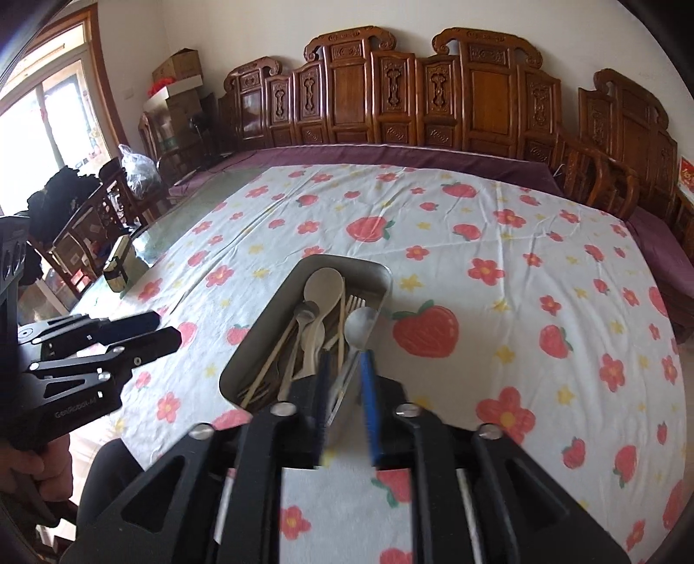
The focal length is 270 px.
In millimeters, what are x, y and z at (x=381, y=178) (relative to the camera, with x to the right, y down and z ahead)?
(87, -274, 597)

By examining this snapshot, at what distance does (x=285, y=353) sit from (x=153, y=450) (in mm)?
222

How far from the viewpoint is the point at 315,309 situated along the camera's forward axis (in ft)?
1.089

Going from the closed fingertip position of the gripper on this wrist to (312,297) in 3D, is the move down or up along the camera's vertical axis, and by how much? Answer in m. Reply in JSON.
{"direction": "up", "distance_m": 0.031}

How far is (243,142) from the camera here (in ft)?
5.060

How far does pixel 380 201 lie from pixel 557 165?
970mm

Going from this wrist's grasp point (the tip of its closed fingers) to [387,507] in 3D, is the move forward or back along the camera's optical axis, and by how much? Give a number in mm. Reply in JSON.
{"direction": "forward", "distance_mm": 46}

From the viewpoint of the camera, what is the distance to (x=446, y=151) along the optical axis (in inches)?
39.51

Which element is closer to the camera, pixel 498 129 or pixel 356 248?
pixel 356 248

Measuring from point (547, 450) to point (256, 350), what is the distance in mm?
330

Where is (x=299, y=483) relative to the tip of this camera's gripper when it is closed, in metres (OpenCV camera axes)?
(-0.044, 0.141, 0.071)

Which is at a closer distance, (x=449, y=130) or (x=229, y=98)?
(x=449, y=130)

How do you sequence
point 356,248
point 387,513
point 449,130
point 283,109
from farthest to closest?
1. point 283,109
2. point 449,130
3. point 356,248
4. point 387,513

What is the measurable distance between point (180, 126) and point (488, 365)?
82.70 inches

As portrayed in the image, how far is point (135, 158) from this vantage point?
47.79 inches

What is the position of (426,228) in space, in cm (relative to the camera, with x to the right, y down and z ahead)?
(13.8, -11.0, 43.5)

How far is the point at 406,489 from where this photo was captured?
185 millimetres

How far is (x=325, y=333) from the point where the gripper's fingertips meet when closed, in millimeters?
181

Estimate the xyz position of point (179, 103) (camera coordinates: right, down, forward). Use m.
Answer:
(-1.164, -1.329, 1.238)

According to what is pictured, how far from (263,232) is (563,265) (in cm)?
55.3

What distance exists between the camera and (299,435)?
7.1 cm

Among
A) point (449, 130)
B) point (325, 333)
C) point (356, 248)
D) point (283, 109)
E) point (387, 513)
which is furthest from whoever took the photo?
point (283, 109)

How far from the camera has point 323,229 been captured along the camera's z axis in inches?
18.65

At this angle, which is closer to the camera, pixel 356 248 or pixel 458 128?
pixel 356 248

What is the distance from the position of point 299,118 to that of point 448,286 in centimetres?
143.3

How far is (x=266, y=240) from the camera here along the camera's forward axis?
0.479 meters

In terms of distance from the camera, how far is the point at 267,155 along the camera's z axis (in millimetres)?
1320
